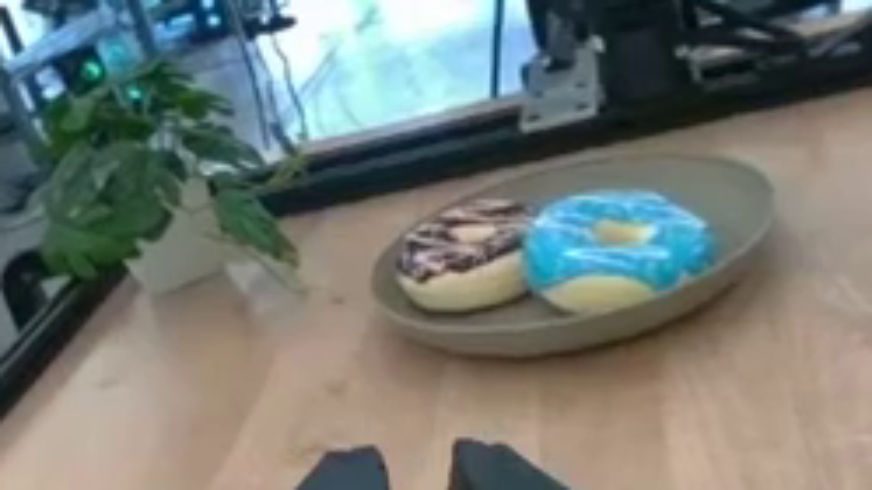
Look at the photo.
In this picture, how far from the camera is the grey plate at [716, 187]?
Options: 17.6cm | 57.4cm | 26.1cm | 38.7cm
57.4cm
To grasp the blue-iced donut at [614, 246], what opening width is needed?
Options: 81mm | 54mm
81mm
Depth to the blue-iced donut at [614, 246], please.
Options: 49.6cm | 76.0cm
49.6cm
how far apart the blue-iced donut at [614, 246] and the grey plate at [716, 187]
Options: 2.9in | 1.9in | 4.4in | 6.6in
4.4in
